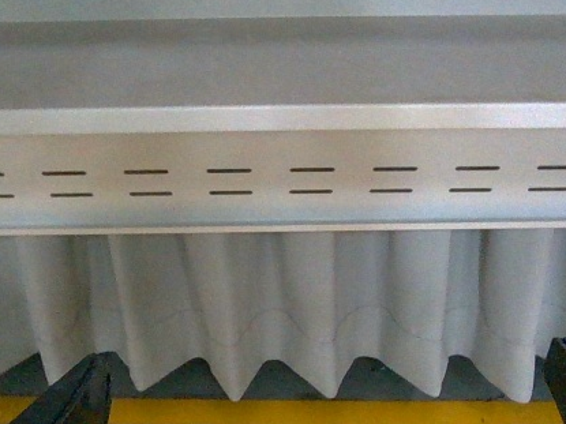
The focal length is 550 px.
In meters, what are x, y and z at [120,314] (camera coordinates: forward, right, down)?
(0.764, -0.233, 0.147)

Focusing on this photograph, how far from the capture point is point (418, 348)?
2.529 ft

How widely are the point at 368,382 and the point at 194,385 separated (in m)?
0.262

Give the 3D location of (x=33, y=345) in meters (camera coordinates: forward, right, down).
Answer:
(0.787, -0.374, 0.200)

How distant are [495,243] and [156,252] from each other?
45.5 cm

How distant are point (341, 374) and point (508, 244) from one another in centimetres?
29.4

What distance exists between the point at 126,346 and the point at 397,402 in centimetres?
40.3

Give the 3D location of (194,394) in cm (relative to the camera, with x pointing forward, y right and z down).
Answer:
(78.3, -13.1, 26.9)

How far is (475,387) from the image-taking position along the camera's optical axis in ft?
2.656

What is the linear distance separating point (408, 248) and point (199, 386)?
36.5cm

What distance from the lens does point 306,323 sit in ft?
2.507

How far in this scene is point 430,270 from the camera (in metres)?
0.723

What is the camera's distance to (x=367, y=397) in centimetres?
79.4

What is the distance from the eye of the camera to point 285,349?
0.809 metres

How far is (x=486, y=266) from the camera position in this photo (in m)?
0.749

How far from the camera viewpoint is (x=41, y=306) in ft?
2.351

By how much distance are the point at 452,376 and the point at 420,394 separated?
0.224 ft

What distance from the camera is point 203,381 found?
0.803 m
